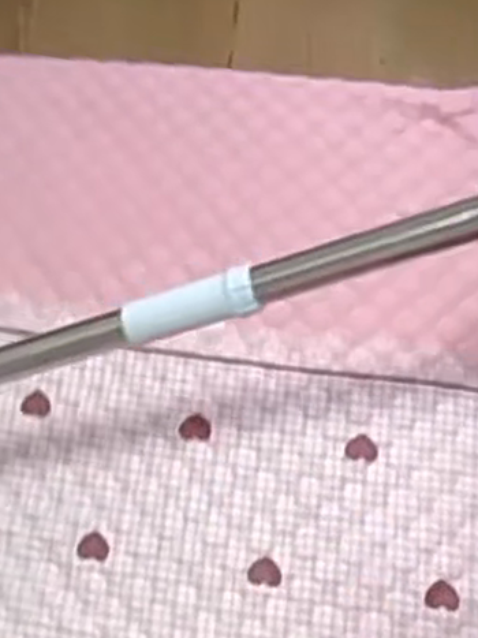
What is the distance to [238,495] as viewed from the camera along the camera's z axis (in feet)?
2.083

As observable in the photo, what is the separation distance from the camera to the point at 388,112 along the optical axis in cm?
72.8

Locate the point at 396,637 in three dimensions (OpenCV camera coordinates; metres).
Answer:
(0.090, 0.179, 0.600)

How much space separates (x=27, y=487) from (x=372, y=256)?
29.8cm

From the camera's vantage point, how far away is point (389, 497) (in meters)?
0.629

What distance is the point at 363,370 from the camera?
658 millimetres

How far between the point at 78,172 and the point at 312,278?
30.5 cm

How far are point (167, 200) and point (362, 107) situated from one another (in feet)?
0.518

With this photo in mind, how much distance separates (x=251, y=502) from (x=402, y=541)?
9.2 centimetres

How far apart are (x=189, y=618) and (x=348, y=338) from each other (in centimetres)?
19.5

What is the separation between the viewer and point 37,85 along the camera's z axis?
75.2 cm

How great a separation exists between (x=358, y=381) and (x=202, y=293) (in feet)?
0.682

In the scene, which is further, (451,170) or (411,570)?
(451,170)

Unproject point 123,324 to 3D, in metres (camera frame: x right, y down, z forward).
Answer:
(-0.054, 0.002, 0.485)

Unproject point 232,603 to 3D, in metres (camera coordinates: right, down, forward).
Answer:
(-0.003, 0.163, 0.612)

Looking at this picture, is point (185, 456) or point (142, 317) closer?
point (142, 317)

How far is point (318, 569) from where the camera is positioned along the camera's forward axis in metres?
0.614

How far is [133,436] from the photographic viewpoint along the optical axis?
65.2cm

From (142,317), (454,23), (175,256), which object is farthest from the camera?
(454,23)

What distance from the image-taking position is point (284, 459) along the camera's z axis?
64.0 centimetres

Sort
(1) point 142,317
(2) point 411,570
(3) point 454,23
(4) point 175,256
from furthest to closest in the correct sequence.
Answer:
1. (3) point 454,23
2. (4) point 175,256
3. (2) point 411,570
4. (1) point 142,317

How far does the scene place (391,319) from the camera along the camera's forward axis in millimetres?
665
